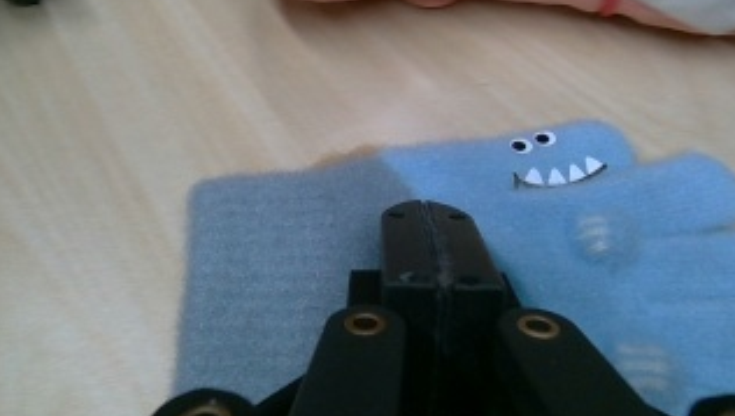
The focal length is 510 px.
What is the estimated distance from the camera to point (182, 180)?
0.136 meters

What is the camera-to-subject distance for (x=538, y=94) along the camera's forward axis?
0.463ft

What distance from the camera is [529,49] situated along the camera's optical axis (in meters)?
0.149

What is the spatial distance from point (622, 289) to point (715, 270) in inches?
0.71

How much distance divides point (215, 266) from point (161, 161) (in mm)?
37

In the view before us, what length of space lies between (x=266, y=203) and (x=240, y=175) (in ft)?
0.039

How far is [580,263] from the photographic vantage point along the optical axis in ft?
0.317

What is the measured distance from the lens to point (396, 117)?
0.140 m

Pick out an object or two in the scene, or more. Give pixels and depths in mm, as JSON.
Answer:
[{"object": "blue glove", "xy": [529, 263], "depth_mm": 97}, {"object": "wooden table", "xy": [54, 159], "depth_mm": 142}]

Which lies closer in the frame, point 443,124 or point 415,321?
point 415,321

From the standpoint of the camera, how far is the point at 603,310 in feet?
0.303

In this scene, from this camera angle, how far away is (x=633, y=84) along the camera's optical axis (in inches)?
5.54

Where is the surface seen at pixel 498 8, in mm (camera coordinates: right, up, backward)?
(41, 63, -157)

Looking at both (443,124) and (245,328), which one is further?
(443,124)

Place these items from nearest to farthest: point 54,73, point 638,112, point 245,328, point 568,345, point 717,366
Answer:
point 568,345
point 717,366
point 245,328
point 638,112
point 54,73

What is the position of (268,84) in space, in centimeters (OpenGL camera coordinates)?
(-2.9, 3.6, -14.8)

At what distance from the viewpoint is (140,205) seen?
0.133 meters

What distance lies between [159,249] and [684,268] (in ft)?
0.383
